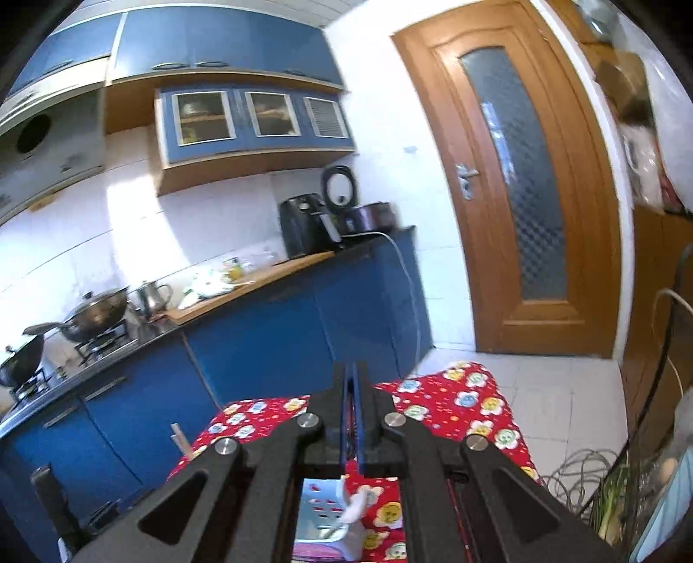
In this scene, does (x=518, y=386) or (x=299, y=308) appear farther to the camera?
(x=518, y=386)

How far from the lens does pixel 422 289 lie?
151.5 centimetres

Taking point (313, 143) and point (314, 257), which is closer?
point (314, 257)

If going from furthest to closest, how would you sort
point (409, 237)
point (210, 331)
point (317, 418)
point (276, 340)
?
point (409, 237) > point (276, 340) > point (210, 331) > point (317, 418)

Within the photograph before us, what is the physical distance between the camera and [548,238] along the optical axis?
3.088 feet

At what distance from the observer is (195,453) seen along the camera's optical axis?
1.254ft

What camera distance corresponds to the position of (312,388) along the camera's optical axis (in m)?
0.946

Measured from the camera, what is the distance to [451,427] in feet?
1.091

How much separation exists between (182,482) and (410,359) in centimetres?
147.5

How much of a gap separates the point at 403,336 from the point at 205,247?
3.601 ft

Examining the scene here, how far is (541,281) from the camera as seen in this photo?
103.9cm

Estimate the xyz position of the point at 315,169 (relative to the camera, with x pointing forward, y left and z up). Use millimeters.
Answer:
(1566, 207, 850)

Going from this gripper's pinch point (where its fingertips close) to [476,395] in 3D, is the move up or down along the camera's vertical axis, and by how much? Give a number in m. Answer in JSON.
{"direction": "down", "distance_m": 0.117}

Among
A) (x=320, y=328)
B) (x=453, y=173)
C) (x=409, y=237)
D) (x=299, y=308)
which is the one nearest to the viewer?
(x=299, y=308)

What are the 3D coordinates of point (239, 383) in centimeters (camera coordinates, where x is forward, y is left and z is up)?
(74.1, 33.1, -25.4)

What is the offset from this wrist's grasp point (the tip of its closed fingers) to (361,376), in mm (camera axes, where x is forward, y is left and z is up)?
(-22, -4, 5)

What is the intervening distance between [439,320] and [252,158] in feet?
4.432

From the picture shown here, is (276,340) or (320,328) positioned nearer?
(276,340)

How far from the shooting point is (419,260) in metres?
1.477

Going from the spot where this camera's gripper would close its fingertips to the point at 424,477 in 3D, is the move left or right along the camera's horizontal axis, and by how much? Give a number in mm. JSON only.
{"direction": "right", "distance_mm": 18}

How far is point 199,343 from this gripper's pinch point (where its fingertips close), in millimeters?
674

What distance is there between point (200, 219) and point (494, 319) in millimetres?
1575

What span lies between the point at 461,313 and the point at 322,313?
0.863 m

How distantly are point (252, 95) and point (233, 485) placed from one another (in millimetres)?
1395

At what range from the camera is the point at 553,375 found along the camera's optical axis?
98.6 cm

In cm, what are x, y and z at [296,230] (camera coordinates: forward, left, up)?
(116.0, 23.1, 31.9)

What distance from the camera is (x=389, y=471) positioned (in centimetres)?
6.7
